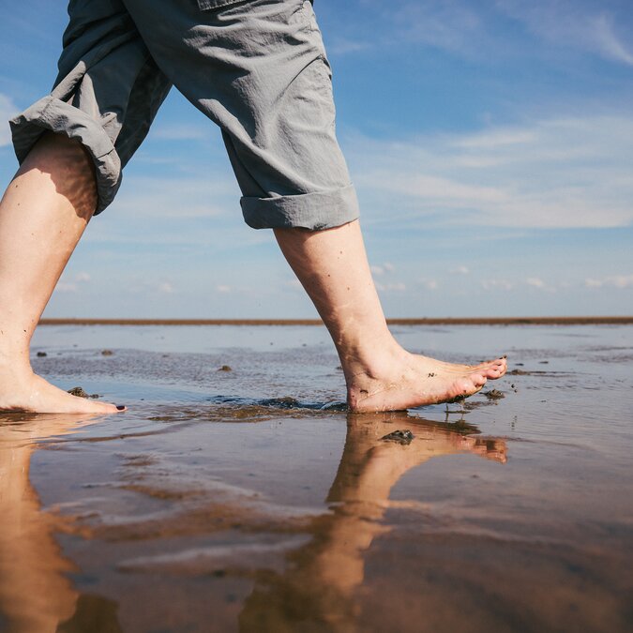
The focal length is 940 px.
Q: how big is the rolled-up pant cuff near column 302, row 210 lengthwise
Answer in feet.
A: 0.6 feet
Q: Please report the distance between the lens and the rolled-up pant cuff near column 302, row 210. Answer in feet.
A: 4.6 feet
